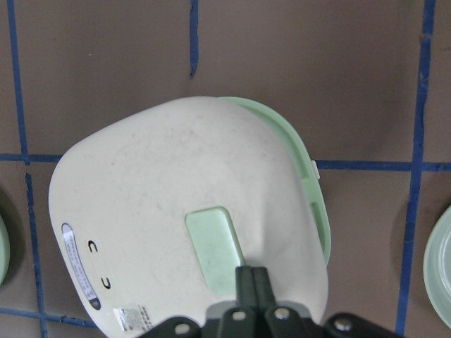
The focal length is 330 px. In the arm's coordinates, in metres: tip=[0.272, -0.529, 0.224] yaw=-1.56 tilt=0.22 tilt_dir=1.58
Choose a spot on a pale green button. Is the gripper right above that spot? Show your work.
Pale green button: pixel (215, 247)
Going straight down, the gripper lands at: (279, 200)
Offset right in the image ≈ -0.023 m
Offset up in the image ≈ 0.012 m (measured parallel to the ground, though from here the point appears below the landing spot)
Image right, in the arm's axes = (cos(yaw), sin(yaw)) = (cos(-1.56), sin(-1.56)) = (0.011, -1.000)
Image up, in the arm's axes = (-sin(yaw), cos(yaw)) = (1.000, 0.011)
Move = offset right · image right + offset up · image up = -0.023 · (0.011, -1.000) + 0.012 · (1.000, 0.011) = (0.012, 0.023) m
Target = tip + move = (0.272, -0.529) + (0.012, 0.023) = (0.284, -0.506) m
Distance to move = √(0.012² + 0.023²) = 0.026 m
Lined up (within 0.02 m)? 0.026 ≥ 0.02, so no
